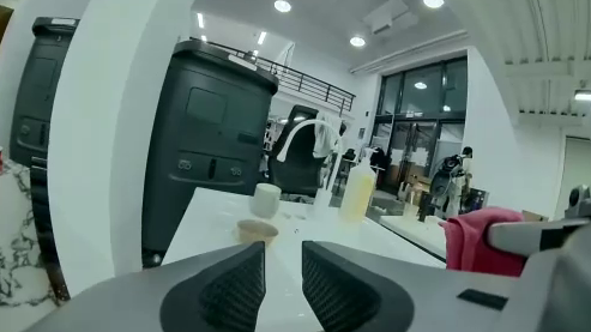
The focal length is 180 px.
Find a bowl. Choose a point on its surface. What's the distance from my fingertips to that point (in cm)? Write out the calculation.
Where the fingertips would meet: pixel (294, 239), depth: about 11.0 cm
Bowl: pixel (255, 231), depth: about 46.9 cm
Ahead = object depth - fingertip depth = 46.9 - 11.0 = 35.9 cm
Right of the fingertips: about -7.9 cm
Down from the fingertips: about 15.3 cm
Straight-line distance = sqrt(ahead^2 + right^2 + down^2) = sqrt(35.9^2 + (-7.9)^2 + 15.3^2) = 39.8 cm
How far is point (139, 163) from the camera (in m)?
0.529
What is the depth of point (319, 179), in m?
1.473
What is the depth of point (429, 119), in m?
4.969
